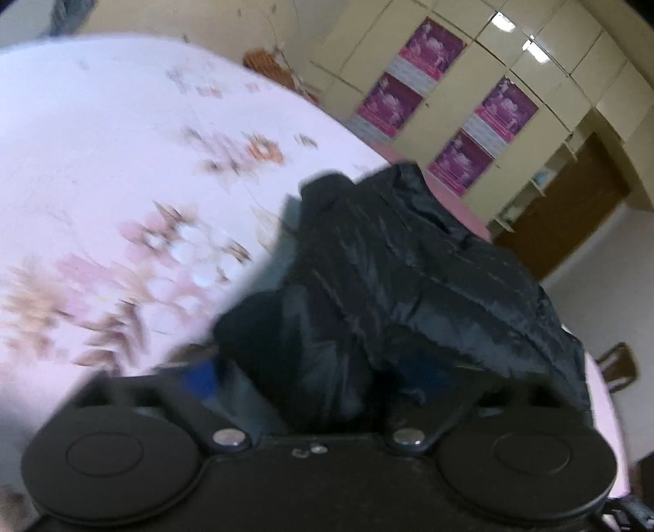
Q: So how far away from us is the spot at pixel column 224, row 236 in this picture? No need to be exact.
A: Around 0.3 m.
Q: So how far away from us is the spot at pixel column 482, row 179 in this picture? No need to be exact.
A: Around 2.2 m.
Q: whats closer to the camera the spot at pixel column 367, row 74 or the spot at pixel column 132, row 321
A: The spot at pixel column 132, row 321.
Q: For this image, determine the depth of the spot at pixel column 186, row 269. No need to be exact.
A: Around 0.2 m.
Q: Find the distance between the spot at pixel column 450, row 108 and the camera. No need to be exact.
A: Around 2.0 m.
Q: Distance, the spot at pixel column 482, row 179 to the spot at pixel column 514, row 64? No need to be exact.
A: Around 1.0 m.
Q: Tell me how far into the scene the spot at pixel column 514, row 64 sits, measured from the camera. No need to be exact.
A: Around 1.5 m.
